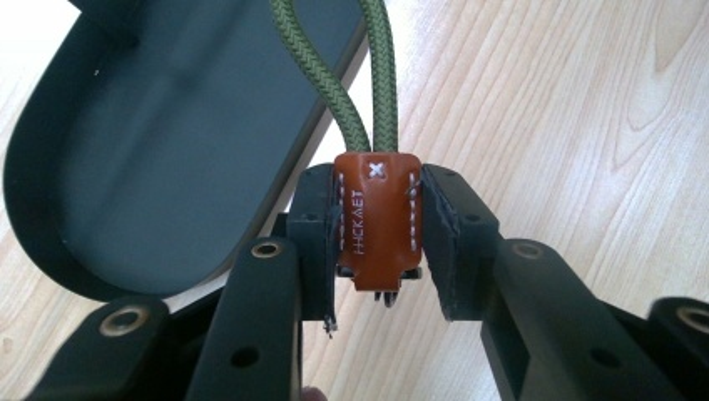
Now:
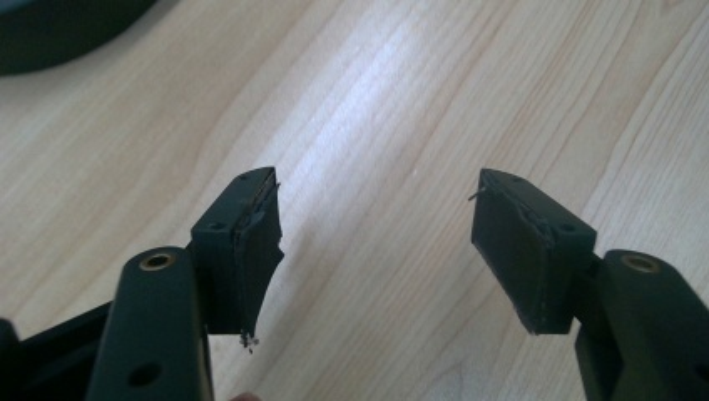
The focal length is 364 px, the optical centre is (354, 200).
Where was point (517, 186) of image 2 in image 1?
on the gripper
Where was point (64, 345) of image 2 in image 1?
on the gripper
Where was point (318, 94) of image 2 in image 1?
hidden
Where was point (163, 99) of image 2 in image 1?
hidden
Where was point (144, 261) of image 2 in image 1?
on the gripper
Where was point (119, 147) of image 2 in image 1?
hidden
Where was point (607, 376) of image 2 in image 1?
on the gripper
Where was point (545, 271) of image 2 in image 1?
on the gripper
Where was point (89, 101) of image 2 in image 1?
hidden
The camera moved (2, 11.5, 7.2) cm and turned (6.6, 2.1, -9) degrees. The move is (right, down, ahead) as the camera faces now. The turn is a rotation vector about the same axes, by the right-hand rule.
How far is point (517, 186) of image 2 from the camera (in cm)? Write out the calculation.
Same point in image 1: it moves with the camera, so can't triangulate
Estimated depth ≈ 9.5 cm
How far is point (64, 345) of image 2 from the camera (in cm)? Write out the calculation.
Same point in image 1: it moves with the camera, so can't triangulate
Estimated depth ≈ 6.4 cm
